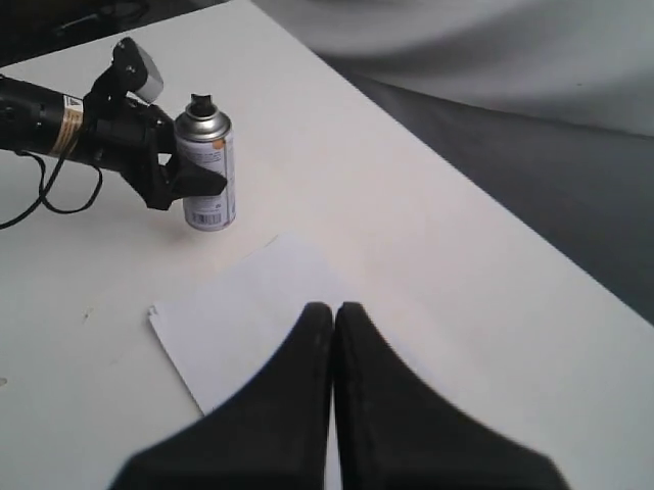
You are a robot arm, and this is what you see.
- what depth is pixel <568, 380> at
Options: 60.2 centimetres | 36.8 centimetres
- 60.2 centimetres
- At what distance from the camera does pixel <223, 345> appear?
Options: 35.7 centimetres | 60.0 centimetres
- 60.0 centimetres
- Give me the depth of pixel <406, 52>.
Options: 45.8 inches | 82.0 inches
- 45.8 inches
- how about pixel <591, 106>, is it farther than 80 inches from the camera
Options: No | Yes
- No
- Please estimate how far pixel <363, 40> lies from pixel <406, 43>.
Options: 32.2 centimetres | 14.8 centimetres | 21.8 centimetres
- 14.8 centimetres
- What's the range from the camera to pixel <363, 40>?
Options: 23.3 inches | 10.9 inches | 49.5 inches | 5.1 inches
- 49.5 inches
